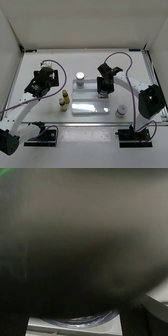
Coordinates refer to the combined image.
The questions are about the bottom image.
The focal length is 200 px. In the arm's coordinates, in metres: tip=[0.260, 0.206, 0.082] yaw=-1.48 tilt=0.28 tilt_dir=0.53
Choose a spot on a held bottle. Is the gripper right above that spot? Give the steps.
Held bottle: pixel (74, 235)
Spot straight below the gripper: (86, 236)
Gap right in the image ≈ -0.013 m
Gap up in the image ≈ 0.001 m
Image right, in the arm's axes = (cos(yaw), sin(yaw)) = (cos(-1.48), sin(-1.48)) = (0.091, -0.996)
Image up, in the arm's axes = (-sin(yaw), cos(yaw)) = (0.996, 0.091)
Move = gap right × image right + gap up × image up = -0.013 × (0.091, -0.996) + 0.001 × (0.996, 0.091) = (0.000, 0.013) m
Goal = tip + move = (0.260, 0.206) + (0.000, 0.013) = (0.260, 0.219) m
Length of the move = √(0.000² + 0.013²) = 0.013 m
Lined up (within 0.02 m)? 0.013 < 0.02, so yes
